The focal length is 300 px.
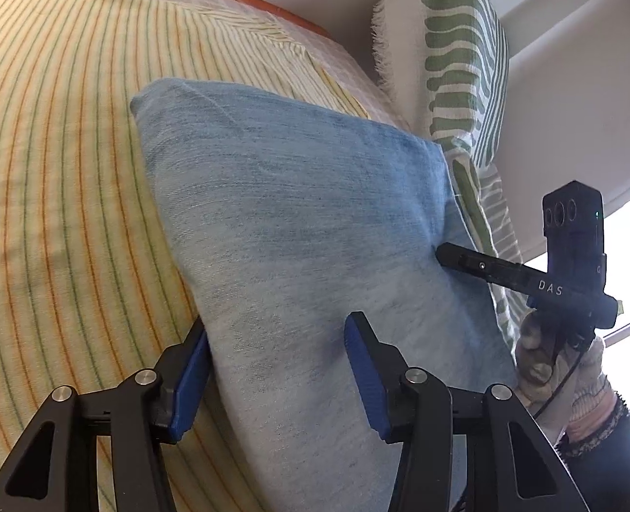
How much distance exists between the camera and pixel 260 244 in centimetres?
11.7

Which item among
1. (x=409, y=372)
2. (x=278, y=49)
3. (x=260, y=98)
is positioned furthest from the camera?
(x=278, y=49)

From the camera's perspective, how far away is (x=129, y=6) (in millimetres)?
158

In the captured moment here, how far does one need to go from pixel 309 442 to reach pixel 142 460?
0.234 ft

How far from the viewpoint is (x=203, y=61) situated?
193mm

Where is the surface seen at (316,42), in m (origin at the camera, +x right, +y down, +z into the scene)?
(0.012, -0.345, 0.398)

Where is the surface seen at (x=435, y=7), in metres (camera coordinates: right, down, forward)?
(0.240, -0.445, 0.376)

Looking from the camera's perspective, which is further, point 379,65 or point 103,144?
point 379,65

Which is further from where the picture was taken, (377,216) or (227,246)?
(377,216)

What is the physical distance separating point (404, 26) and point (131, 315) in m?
0.596

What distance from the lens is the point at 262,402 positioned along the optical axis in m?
0.096

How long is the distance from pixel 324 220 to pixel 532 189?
1.332 meters

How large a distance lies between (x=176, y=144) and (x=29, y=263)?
0.079 metres

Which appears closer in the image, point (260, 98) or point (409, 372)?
point (409, 372)

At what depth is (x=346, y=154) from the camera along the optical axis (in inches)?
6.83

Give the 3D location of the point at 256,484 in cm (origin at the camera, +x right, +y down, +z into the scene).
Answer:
(-2.2, 9.9, 10.0)

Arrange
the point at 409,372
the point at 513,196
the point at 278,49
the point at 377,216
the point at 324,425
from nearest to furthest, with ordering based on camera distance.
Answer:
the point at 409,372, the point at 324,425, the point at 377,216, the point at 278,49, the point at 513,196

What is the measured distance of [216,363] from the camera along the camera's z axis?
0.322 feet

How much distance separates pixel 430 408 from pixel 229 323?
71mm

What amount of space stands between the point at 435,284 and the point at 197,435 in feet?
0.569

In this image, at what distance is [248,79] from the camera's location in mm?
221

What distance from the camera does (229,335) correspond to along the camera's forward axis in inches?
3.89

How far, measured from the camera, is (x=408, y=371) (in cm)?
8.2
